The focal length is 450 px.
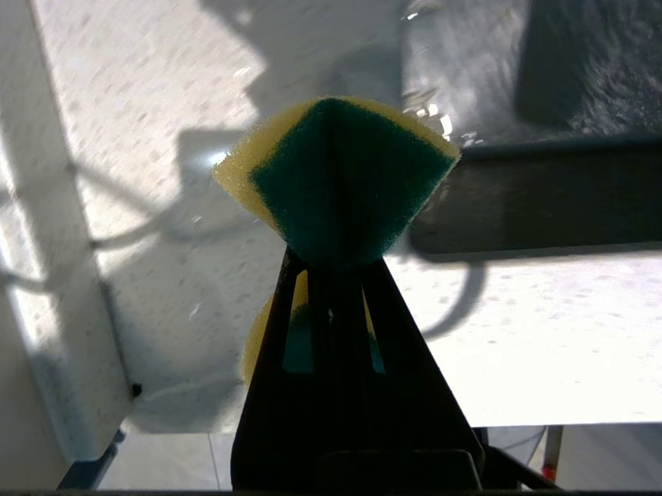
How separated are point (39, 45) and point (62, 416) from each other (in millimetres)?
176

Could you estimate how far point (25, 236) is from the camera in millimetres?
180

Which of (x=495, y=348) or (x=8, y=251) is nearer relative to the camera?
(x=8, y=251)

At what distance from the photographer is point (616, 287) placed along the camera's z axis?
9.49 inches

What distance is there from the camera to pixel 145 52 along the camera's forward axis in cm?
19.7

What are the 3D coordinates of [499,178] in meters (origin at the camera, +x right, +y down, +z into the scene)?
(0.086, -0.036, 0.240)

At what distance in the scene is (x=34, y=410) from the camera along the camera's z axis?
200 mm

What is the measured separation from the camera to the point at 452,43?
0.696ft

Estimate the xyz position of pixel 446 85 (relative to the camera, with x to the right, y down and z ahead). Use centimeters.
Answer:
(5.4, -7.7, 21.9)

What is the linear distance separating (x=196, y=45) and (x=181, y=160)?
5.3cm

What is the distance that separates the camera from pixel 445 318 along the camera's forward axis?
9.59 inches

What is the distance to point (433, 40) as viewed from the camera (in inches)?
8.27

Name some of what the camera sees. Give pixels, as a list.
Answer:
- sponge [335,171]

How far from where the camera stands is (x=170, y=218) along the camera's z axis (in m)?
0.22

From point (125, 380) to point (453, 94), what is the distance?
23.3cm

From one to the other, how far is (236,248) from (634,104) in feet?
0.68
